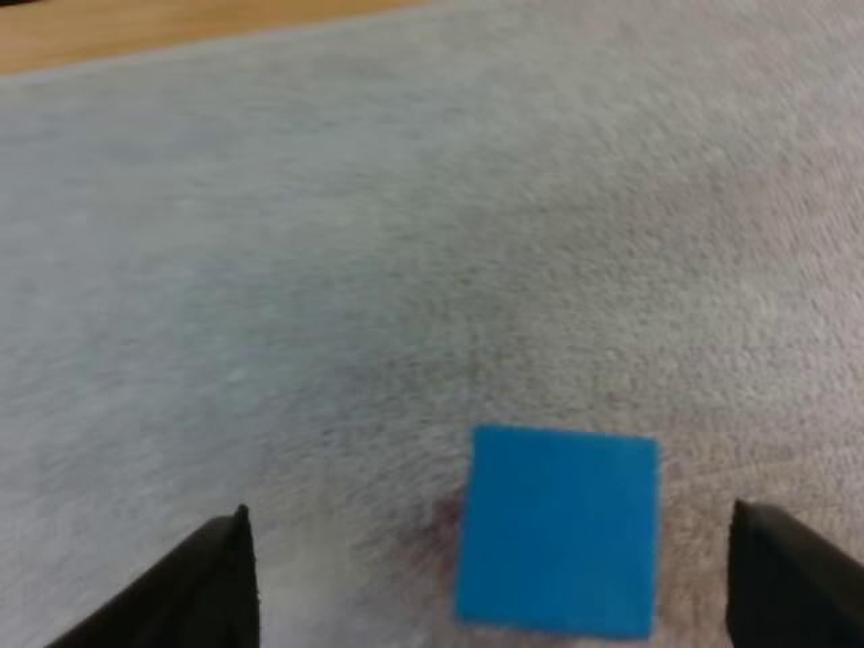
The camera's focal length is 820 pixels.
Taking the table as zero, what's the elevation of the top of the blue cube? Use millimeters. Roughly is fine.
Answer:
78 millimetres.
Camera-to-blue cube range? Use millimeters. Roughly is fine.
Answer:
165 millimetres.
